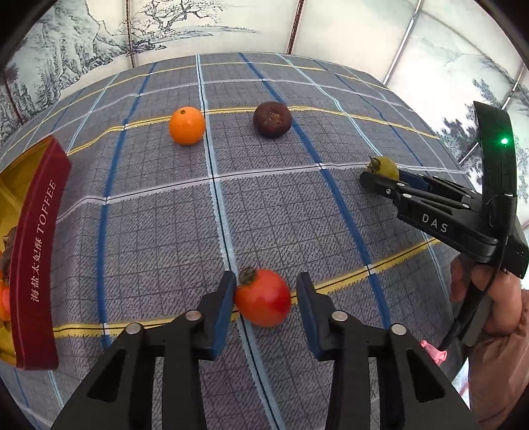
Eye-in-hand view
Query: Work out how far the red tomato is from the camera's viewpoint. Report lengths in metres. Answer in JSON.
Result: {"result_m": 0.104}
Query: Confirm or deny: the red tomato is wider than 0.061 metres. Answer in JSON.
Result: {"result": false}
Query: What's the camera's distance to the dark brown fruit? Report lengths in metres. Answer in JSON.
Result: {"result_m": 0.188}
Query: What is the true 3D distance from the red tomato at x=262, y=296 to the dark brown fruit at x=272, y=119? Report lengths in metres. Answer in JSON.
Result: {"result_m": 0.168}
